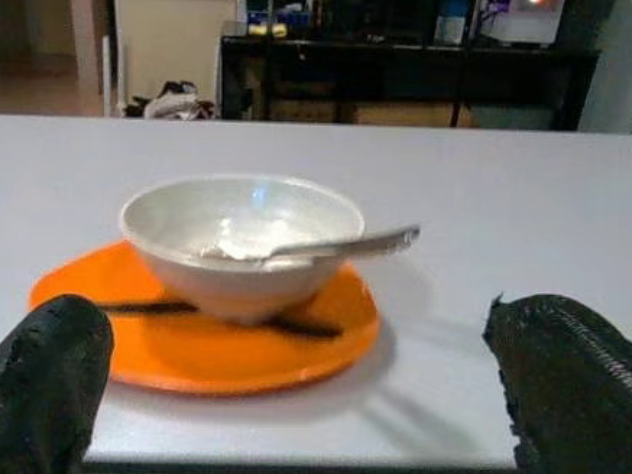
nearest to cam (the spot at pixel x=317, y=198|the spot at pixel x=158, y=455) - the spot at pixel x=158, y=455
lens-to-spot at pixel x=506, y=327 distance - 4 inches
the spot at pixel x=321, y=366 distance to camera - 13 inches
depth of the spot at pixel x=579, y=466 - 3 inches
measured distance the spot at pixel x=579, y=466 to the spot at pixel x=219, y=207 - 14 inches
depth reading for the spot at pixel x=177, y=312 - 15 inches
distance camera to the spot at pixel x=219, y=207 - 16 inches
